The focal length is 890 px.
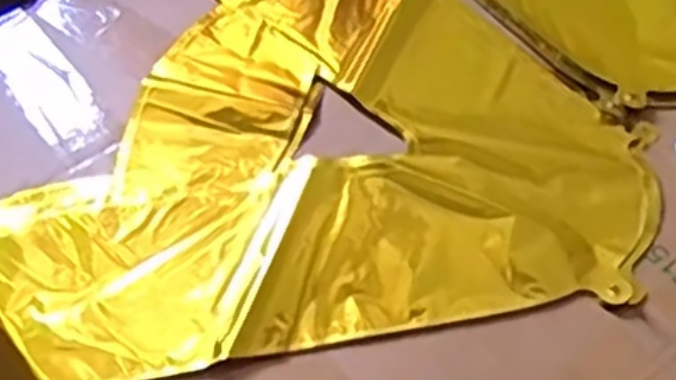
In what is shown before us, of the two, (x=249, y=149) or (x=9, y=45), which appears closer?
(x=249, y=149)

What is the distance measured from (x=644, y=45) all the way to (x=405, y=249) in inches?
8.18

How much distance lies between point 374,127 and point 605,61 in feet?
0.49

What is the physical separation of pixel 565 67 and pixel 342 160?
152 millimetres

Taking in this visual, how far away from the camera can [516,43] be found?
0.55 metres

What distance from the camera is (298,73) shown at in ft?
1.74

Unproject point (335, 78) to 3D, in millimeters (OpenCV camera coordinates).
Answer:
(-1, -66, 521)

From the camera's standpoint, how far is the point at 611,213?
466mm

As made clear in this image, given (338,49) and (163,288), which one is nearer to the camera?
(163,288)

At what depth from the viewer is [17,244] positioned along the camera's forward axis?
470 millimetres

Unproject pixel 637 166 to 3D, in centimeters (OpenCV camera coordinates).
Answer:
(16.4, -1.3, 48.8)

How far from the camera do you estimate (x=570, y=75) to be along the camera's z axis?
53.2 cm

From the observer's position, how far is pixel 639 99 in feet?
1.69

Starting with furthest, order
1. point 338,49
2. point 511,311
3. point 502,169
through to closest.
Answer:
point 338,49 > point 502,169 > point 511,311

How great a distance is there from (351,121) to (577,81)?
13.9 cm

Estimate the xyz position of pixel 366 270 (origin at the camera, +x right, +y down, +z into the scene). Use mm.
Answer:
(14, 40, 448)

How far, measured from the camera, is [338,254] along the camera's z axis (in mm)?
452

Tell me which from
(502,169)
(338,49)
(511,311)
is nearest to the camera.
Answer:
(511,311)

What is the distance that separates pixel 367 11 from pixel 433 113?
3.74 inches

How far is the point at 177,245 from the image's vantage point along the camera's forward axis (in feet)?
1.52

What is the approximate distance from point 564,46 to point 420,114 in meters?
0.11

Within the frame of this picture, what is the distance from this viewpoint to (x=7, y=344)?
0.44 meters

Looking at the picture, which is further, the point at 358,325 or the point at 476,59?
the point at 476,59
